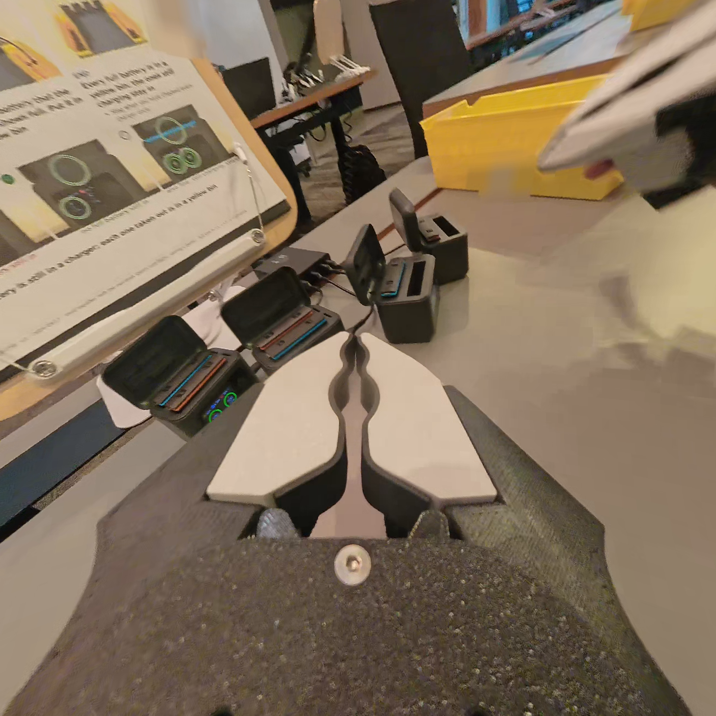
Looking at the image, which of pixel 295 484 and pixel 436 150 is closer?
pixel 295 484

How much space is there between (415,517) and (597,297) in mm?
284

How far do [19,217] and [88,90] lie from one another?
116 mm

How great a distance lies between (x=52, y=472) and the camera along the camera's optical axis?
0.292 m

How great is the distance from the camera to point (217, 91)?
28.5 cm

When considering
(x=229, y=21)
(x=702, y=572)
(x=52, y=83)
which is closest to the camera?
(x=702, y=572)

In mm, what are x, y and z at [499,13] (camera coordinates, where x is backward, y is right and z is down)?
(-3973, 1872, -4550)

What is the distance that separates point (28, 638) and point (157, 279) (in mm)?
254

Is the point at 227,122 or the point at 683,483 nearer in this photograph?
the point at 683,483

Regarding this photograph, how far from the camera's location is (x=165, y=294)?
244mm

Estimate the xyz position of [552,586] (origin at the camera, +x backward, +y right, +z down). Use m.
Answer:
(-0.051, 0.033, 0.038)

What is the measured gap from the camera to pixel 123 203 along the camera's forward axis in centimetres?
24.5

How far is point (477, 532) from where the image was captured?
0.058 meters

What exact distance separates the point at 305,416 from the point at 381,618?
4.8cm

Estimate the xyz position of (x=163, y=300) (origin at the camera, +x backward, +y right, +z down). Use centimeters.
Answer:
(-24.3, -15.7, -4.7)

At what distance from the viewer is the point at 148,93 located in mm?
255

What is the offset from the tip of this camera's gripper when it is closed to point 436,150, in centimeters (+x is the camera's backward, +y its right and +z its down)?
(-34.6, 12.8, -32.8)

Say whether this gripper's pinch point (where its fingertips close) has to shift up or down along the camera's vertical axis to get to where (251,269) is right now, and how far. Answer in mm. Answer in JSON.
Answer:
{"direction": "up", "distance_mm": 384}

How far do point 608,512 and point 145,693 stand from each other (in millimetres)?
198

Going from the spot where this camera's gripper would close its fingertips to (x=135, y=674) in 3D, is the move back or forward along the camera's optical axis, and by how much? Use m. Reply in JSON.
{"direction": "back", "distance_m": 0.105}

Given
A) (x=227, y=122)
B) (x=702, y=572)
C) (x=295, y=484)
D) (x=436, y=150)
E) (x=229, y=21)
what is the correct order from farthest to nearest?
(x=229, y=21) → (x=436, y=150) → (x=227, y=122) → (x=702, y=572) → (x=295, y=484)

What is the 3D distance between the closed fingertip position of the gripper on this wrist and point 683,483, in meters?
0.184

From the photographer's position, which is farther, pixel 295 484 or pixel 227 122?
pixel 227 122

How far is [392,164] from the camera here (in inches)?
131.11

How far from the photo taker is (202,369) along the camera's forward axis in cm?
24.9

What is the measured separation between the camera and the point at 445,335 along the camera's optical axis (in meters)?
0.277

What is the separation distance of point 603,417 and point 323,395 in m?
0.192
